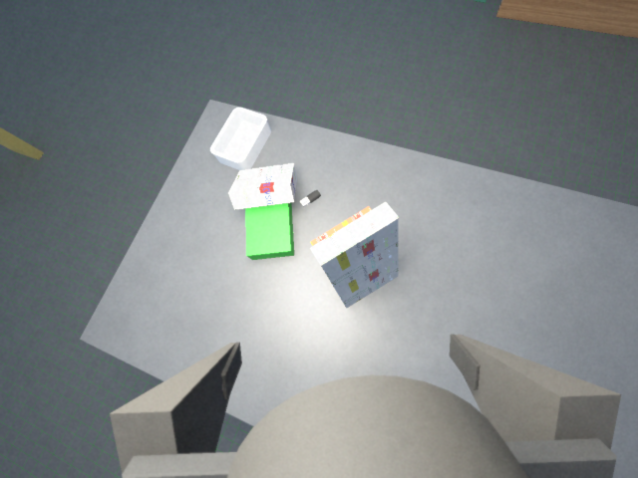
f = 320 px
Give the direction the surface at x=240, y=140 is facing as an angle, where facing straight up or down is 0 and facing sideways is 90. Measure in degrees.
0

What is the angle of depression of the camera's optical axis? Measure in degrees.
71

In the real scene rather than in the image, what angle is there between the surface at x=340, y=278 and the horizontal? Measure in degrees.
80

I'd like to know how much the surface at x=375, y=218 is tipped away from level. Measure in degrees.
10

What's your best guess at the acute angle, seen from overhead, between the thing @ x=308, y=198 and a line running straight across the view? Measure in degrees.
34

